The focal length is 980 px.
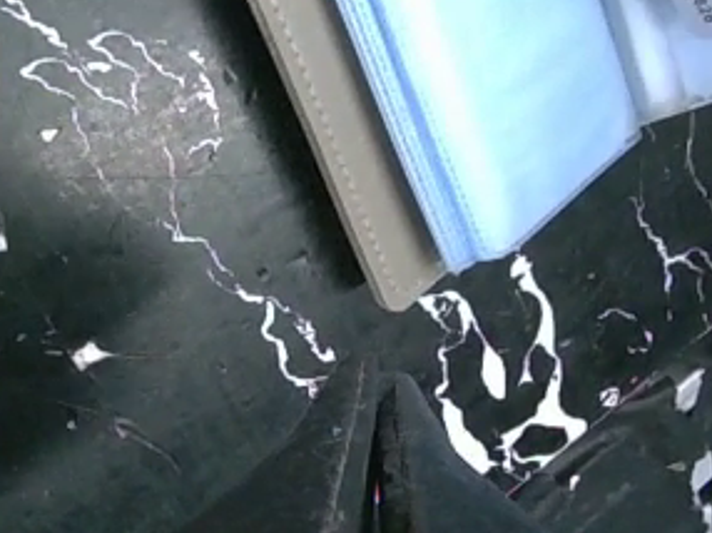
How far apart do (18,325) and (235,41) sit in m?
0.07

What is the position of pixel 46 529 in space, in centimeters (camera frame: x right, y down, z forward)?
(-6.1, 5.2, 19.3)

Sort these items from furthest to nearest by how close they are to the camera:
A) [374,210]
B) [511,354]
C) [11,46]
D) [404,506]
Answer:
[511,354], [374,210], [11,46], [404,506]

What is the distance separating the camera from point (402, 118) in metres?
0.18

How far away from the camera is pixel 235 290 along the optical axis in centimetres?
20.1

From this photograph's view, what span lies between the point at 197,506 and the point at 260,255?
0.06 m

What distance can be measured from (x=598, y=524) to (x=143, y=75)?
180 millimetres

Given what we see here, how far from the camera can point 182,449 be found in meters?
0.20

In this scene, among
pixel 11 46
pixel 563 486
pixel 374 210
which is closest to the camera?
pixel 11 46

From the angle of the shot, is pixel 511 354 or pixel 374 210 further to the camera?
pixel 511 354

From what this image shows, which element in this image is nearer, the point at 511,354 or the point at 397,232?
the point at 397,232

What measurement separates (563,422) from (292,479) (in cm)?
17.1

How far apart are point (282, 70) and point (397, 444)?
0.295 feet

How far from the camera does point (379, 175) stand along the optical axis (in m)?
0.19

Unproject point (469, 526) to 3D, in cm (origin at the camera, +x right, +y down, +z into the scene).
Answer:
(1.0, 2.3, 8.5)

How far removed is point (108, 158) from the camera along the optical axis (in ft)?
0.60

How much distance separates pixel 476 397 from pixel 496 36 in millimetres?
93

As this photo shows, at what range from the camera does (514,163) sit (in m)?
0.19

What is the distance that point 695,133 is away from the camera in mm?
255

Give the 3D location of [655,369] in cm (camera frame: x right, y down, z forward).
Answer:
(8.4, 2.9, 27.0)

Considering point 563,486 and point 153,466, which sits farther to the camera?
point 563,486

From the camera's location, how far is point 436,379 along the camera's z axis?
0.761ft

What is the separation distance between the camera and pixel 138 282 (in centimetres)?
19.0
